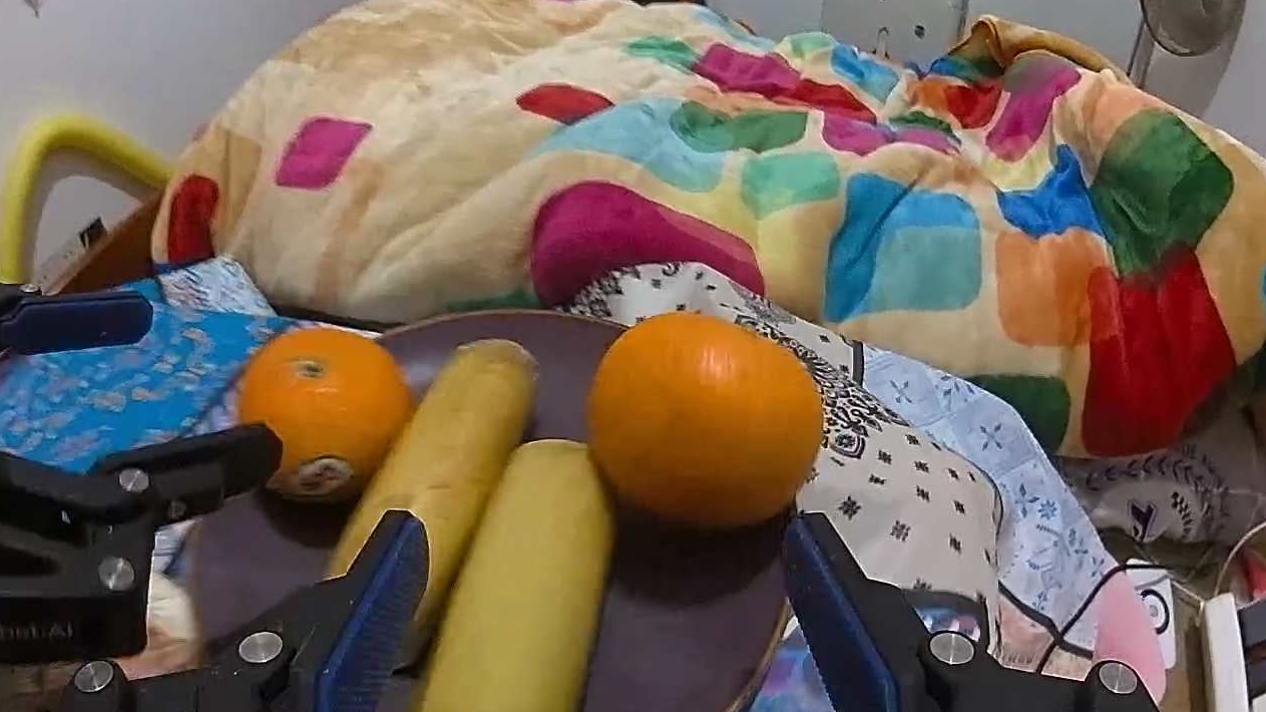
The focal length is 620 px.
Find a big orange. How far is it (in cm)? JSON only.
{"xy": [706, 423], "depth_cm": 15.1}
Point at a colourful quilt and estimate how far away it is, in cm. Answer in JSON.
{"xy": [1000, 215], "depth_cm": 41.5}
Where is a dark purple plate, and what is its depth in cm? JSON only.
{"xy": [695, 609], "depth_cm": 16.5}
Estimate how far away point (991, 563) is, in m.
0.189
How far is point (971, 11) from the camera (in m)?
1.374
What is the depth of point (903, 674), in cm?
6.8
